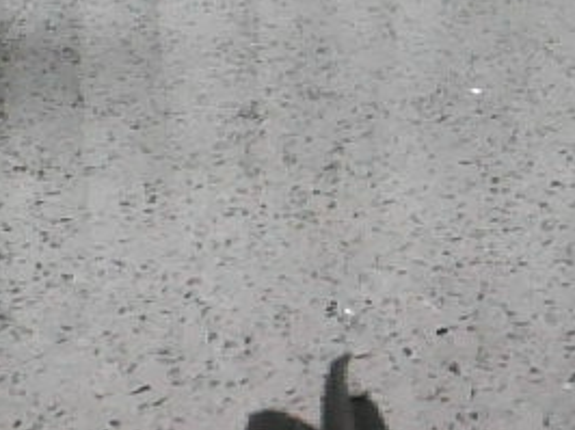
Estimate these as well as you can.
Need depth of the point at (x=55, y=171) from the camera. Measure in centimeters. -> 27.3
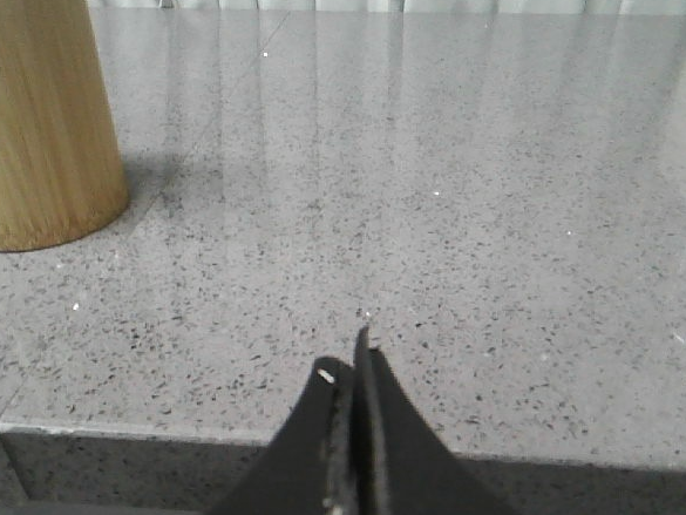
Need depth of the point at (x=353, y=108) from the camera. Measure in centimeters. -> 42.0
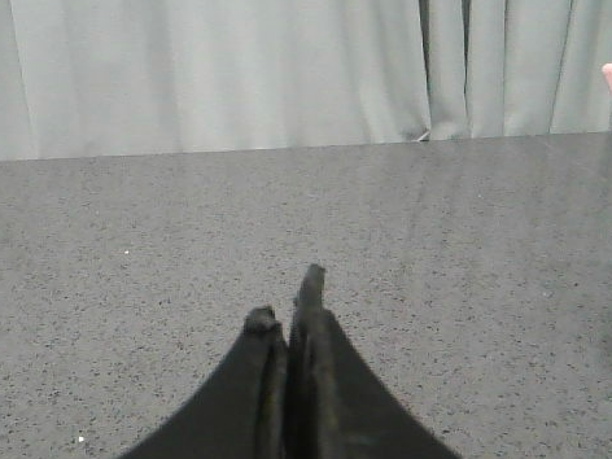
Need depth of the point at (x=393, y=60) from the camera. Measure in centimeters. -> 83.1
